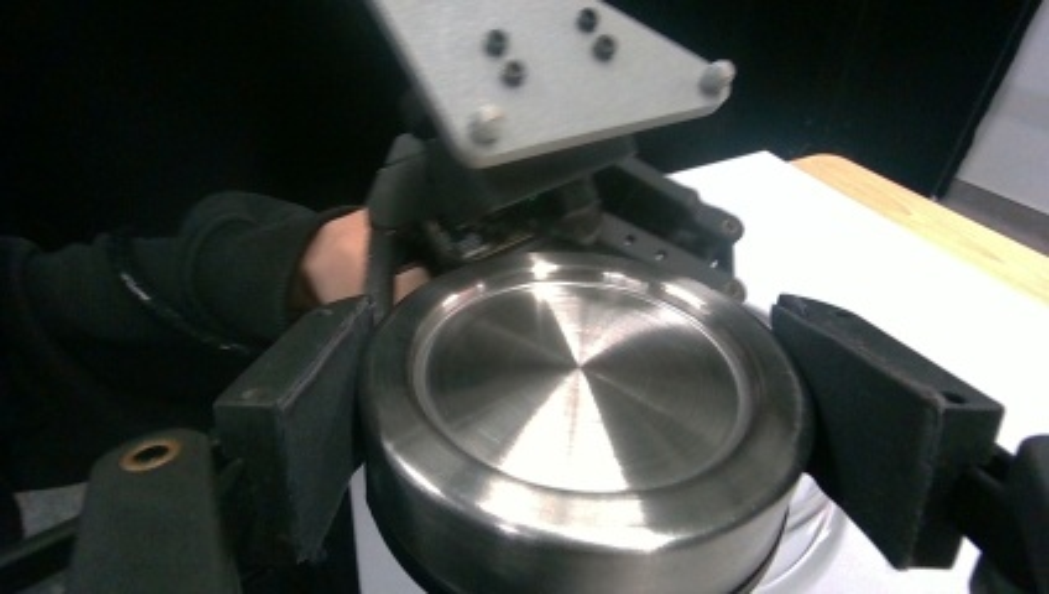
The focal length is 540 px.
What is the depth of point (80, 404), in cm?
27.2
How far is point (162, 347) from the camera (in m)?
0.257
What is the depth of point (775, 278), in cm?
43.6
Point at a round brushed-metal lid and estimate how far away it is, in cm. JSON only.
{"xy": [585, 407], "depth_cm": 7.7}
